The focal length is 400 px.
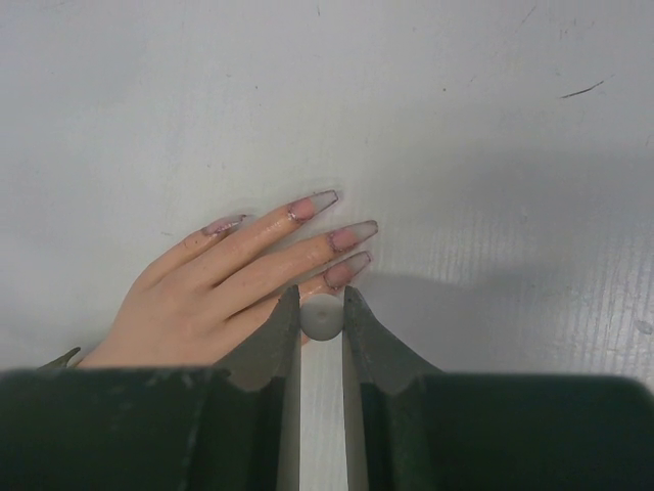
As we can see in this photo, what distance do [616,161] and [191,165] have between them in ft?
0.72

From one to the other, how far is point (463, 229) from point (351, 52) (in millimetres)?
105

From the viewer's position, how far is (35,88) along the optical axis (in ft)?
1.12

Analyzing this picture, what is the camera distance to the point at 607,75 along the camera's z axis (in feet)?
0.48

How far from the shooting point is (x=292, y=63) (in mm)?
215

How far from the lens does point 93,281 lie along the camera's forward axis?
0.29 metres

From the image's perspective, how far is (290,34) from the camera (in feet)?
0.71

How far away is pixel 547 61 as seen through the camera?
15.7 cm

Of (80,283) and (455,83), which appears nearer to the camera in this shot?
(455,83)

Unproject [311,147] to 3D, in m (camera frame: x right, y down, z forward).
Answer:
(-0.009, -0.053, 0.207)

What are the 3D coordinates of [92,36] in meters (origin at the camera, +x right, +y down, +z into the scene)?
(-0.182, -0.165, 0.304)

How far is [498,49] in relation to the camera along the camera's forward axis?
0.544 feet

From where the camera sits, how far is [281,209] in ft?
0.64

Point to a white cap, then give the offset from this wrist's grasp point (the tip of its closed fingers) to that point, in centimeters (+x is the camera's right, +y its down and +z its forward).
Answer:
[321,320], offset (-0.1, 0.4, -2.6)

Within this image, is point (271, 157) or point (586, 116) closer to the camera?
point (586, 116)

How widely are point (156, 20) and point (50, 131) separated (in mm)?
141

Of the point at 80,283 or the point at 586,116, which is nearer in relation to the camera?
the point at 586,116

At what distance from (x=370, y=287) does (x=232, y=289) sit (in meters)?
0.07
